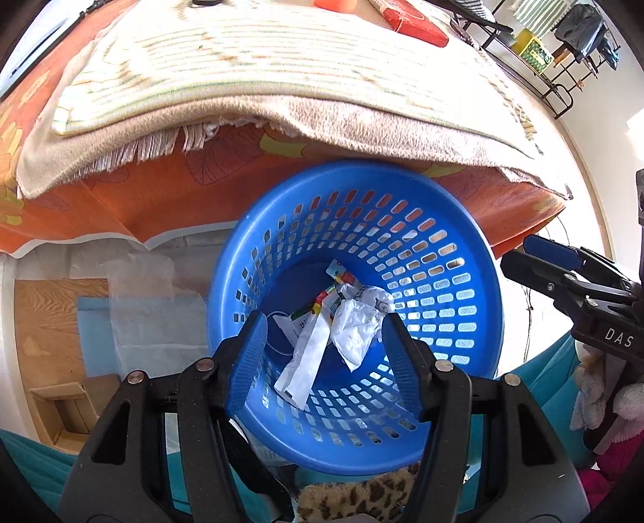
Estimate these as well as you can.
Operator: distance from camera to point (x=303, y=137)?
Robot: Approx. 12.0 cm
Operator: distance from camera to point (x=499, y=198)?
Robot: Approx. 23.2 cm
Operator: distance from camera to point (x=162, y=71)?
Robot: Approx. 10.2 cm
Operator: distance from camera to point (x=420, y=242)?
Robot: Approx. 26.1 cm
